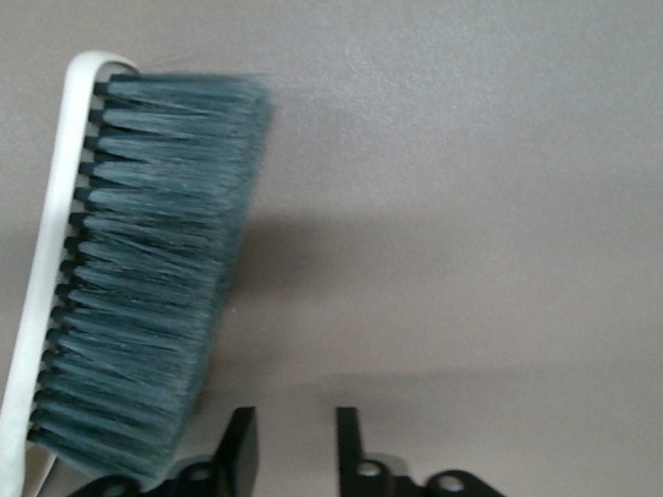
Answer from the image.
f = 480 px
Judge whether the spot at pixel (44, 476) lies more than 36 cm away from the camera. Nope
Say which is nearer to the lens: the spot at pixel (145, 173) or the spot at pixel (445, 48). spot at pixel (145, 173)
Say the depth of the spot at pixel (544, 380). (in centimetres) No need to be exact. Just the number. 19
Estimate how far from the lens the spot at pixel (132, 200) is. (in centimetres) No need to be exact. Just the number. 14
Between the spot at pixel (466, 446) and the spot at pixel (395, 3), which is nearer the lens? spot at pixel (395, 3)
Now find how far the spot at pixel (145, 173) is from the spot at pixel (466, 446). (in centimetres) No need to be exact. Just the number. 16
